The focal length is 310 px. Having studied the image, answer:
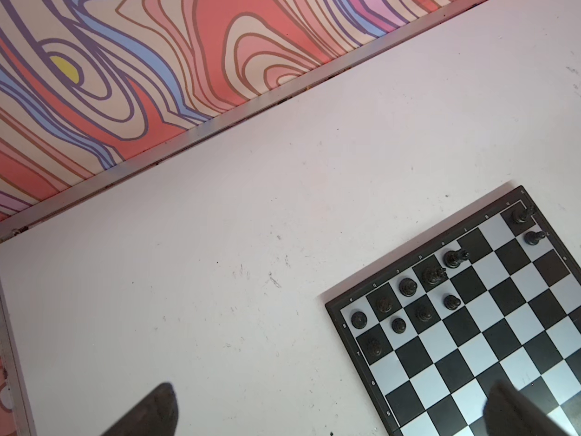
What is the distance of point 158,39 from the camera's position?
14.00 inches

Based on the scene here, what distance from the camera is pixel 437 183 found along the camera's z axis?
1.275ft

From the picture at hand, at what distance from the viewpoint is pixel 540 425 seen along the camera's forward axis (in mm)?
66

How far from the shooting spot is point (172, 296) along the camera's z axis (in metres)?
0.403

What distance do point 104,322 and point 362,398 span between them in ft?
1.046

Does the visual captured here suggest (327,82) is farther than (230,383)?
Yes

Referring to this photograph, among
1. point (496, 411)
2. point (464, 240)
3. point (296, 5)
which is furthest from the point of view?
point (296, 5)

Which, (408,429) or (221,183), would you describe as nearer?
(408,429)

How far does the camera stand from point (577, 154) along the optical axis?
14.61 inches

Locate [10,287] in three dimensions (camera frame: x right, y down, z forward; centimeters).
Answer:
(-34.6, 8.2, 43.6)

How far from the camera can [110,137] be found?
43.8 cm

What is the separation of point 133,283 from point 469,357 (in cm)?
40.6

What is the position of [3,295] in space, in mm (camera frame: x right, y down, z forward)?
(-357, 92, 439)

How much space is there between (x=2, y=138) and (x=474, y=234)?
1.771ft

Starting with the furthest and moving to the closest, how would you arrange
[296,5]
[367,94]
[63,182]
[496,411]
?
[63,182] > [367,94] > [296,5] > [496,411]

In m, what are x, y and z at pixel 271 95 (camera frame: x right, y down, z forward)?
(-0.024, -0.170, 0.473)

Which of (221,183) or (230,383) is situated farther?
(221,183)

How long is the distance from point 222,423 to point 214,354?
2.70 inches

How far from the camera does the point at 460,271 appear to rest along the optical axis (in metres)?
0.342

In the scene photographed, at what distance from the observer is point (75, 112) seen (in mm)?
389

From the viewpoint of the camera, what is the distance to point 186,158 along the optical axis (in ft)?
1.476

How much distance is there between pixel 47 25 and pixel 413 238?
1.367ft

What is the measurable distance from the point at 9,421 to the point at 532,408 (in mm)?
577
